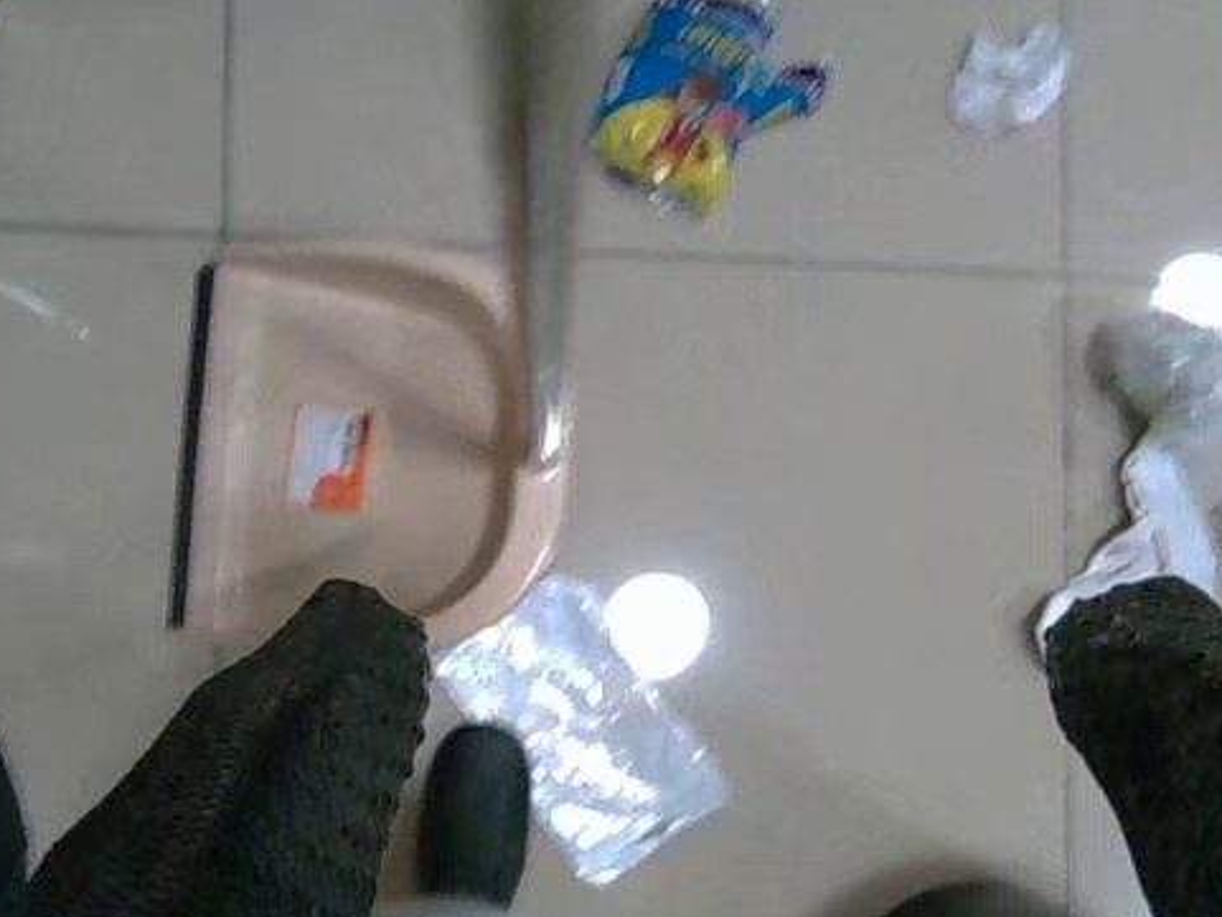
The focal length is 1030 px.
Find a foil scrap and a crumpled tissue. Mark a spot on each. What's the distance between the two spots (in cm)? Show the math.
Foil scrap: at (585, 717), depth ≈ 65.3 cm
Crumpled tissue: at (1009, 77), depth ≈ 67.9 cm
Offset across the image ≈ 50.7 cm
Depth offset = 67.9 − 65.3 = 2.6 cm
Distance = √(offset across the image² + depth offset²) = √(50.7² + 2.6²) = 50.8 cm
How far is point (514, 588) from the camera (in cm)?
61.3
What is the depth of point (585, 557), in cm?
64.8
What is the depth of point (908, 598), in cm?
68.5
